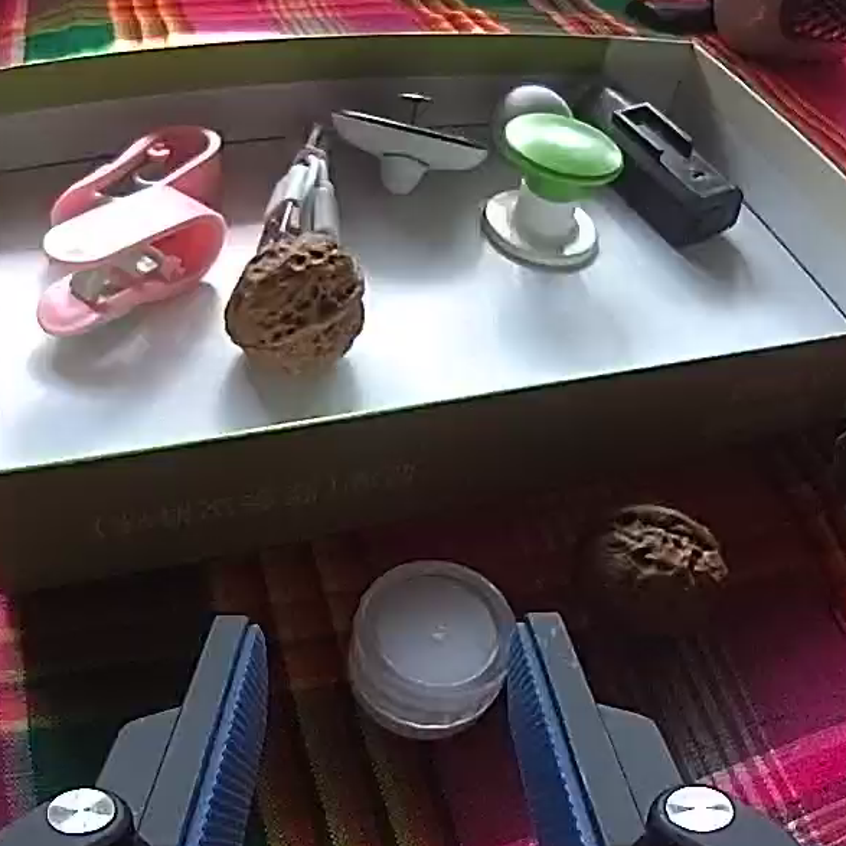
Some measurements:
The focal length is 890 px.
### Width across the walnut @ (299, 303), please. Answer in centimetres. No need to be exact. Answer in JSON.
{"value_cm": 3}

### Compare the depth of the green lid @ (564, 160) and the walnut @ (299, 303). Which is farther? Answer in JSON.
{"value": "green lid"}

